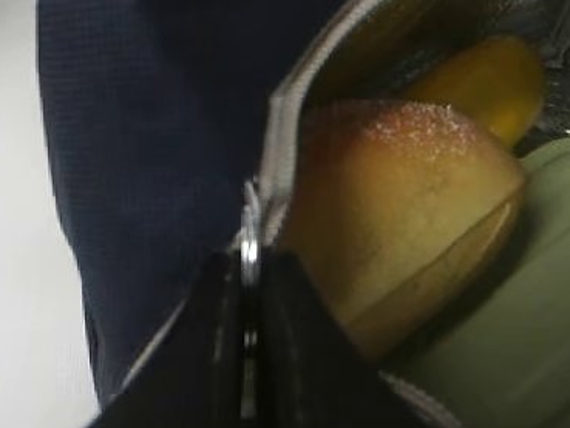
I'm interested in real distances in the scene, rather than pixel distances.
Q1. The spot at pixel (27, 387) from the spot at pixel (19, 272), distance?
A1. My estimate is 53 millimeters.

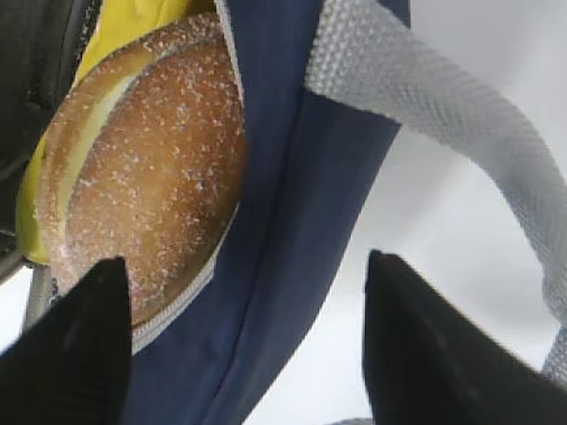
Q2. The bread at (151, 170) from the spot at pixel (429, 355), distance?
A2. My estimate is 98 millimeters.

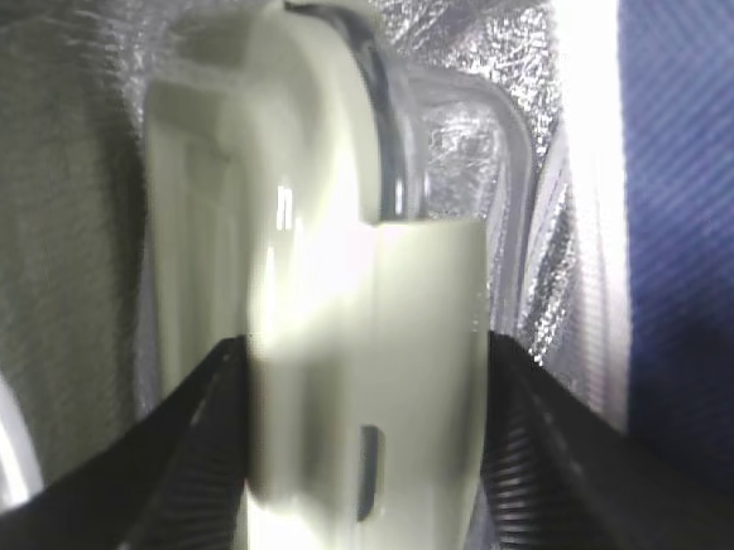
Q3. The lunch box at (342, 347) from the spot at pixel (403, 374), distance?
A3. My estimate is 10 millimeters.

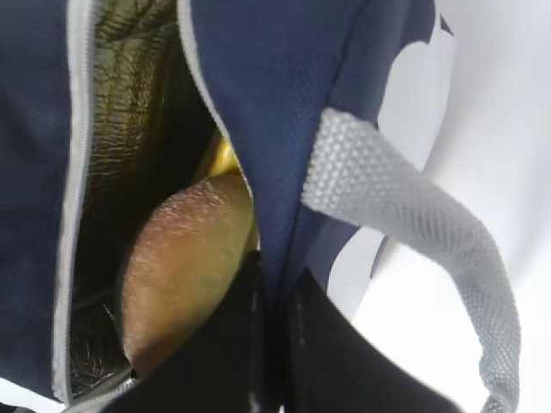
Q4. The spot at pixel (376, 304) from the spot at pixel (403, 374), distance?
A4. My estimate is 247 millimeters.

